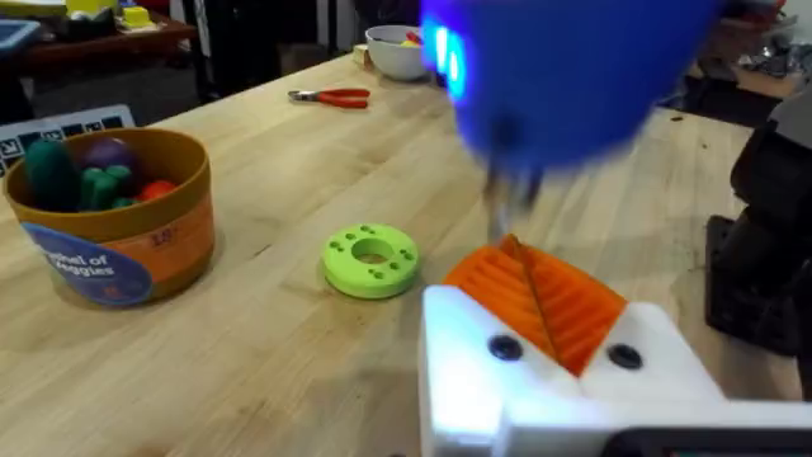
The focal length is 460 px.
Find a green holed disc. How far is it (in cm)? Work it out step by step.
Position in the image: (371, 258)
Opposite edges: (322, 260), (418, 260)
Span in the image = 418 − 322 = 96 px
True span ≈ 8.4 cm
Distance = focal length × true span ÷ span in the image = 460 × 8.4 ÷ 96 = 40.2 cm
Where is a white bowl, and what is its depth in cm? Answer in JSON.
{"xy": [396, 59], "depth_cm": 82.6}
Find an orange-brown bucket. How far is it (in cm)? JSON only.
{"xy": [128, 253], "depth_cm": 33.5}
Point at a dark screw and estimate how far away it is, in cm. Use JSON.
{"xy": [503, 344], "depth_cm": 11.4}
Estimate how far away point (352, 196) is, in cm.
53.4
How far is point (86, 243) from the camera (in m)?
0.32
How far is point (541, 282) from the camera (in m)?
0.14
